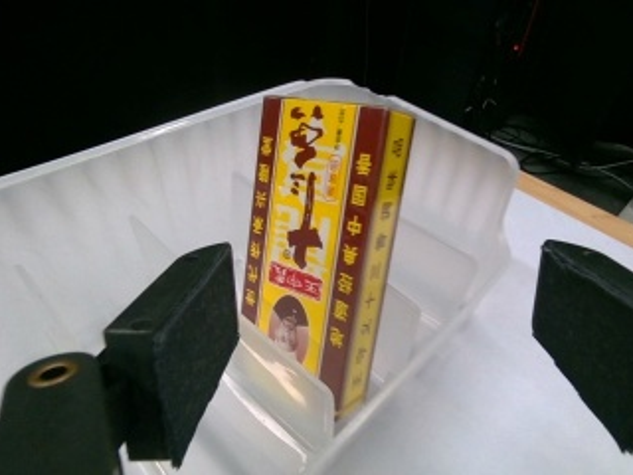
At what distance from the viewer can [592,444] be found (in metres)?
0.194

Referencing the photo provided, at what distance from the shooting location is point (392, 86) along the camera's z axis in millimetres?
1506

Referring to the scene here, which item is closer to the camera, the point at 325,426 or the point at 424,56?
the point at 325,426

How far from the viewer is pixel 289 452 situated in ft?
0.604

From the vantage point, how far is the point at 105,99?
0.977 m

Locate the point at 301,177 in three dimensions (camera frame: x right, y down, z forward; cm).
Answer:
(-0.5, -2.3, 16.8)

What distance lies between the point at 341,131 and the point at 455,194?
0.337 feet

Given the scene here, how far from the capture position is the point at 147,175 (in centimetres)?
20.8

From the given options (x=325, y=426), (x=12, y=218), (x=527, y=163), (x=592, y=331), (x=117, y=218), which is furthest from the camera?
(x=527, y=163)

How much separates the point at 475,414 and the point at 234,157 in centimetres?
18.2

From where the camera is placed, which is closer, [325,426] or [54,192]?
[325,426]

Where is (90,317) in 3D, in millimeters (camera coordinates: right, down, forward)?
(-108, 38, 213)

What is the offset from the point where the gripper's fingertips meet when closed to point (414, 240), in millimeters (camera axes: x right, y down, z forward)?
(31, -5, 99)

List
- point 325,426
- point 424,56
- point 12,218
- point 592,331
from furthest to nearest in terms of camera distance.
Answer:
point 424,56 > point 12,218 > point 325,426 > point 592,331

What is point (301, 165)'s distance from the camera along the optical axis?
16.8 cm

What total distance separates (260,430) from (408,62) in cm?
154.9

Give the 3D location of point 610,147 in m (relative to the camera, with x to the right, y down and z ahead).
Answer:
(1.240, -0.381, 1.715)

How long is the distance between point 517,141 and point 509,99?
7.77 inches

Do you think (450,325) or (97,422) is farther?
(450,325)

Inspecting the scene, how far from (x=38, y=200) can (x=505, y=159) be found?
0.671ft

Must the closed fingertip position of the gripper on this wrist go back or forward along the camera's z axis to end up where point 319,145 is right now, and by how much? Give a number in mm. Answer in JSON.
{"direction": "forward", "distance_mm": 51}

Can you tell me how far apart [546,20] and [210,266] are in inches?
82.43

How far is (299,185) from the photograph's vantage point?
0.169 meters

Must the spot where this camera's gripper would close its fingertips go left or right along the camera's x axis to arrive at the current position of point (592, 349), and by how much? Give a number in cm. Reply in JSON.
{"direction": "right", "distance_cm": 3.4}

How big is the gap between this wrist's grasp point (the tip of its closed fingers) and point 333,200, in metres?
0.054

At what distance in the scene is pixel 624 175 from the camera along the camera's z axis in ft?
5.166

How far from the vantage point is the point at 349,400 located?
172 millimetres
